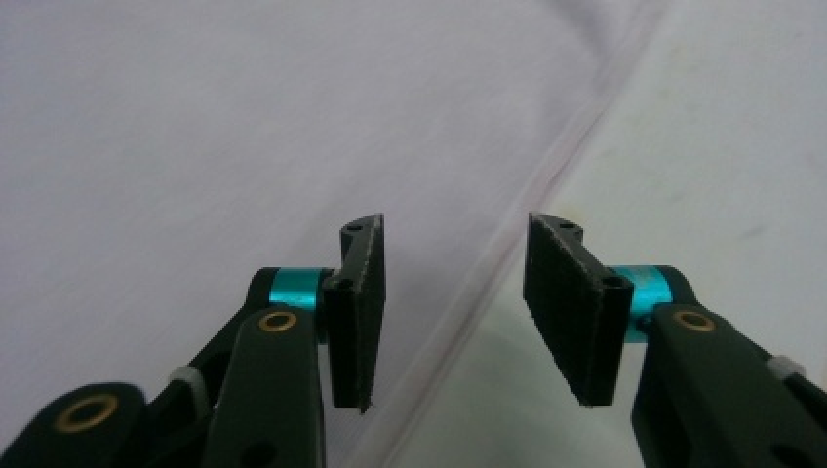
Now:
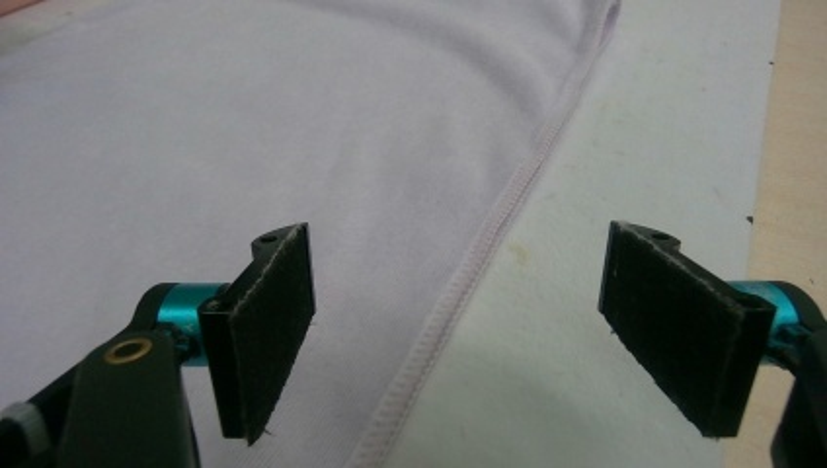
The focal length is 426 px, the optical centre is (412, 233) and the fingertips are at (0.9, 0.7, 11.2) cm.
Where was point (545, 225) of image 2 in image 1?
[601, 185]
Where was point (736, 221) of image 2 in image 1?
out of view
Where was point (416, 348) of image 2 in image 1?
[452, 309]
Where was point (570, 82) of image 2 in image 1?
[643, 14]
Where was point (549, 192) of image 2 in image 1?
[608, 147]
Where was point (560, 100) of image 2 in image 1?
[628, 39]
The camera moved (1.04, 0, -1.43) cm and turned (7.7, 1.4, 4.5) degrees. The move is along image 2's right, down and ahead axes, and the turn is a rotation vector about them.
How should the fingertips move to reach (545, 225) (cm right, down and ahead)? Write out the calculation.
Match in image 1: (601, 185)
Lens distortion: small
Corrected for the turn = (601, 185) rotated by (-7.7, -1.4, -4.5) degrees = (585, 229)
Parallax in x = 585 - 545 = 40 px
Pixels from centre = 585 - 412 = 173 px
Depth = (focal length · move right - pixels from centre · move ahead) / parallax = (426 · 1.04 - 173 · (-1.43)) / 40 = (443.04 - (-247.39)) / 40 = 690.43 / 40 = 17.3 cm
Right of the camera = (x - centre x) · depth / focal length = (545 - 412) · 17.3 / 426 = 5.4 cm
Down from the camera = (y - centre y) · depth / focal length = (225 - 233) · 17.3 / 426 = -0.3 cm
From the fingertips = (right, down, depth) - fingertips = (5.4, -0.3, 17.3) - (0.9, 0.7, 11.2) = (4.5, -1.0, 6.1) cm
If I closed now, would that point be between the fingertips? no
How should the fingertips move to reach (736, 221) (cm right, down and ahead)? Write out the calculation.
Match in image 1: out of view, so can't triangulate
Depth by eye ≈ 16.0 cm
Right of the camera = (x - centre x) · depth / focal length = (736 - 412) · 16.0 / 426 = 12.2 cm
Down from the camera = (y - centre y) · depth / focal length = (221 - 233) · 16.0 / 426 = -0.5 cm
From the fingertips = (right, down, depth) - fingertips = (12.2, -0.5, 16.0) - (0.9, 0.7, 11.2) = (11.3, -1.2, 4.8) cm
If I closed now, would that point be between the fingertips? no
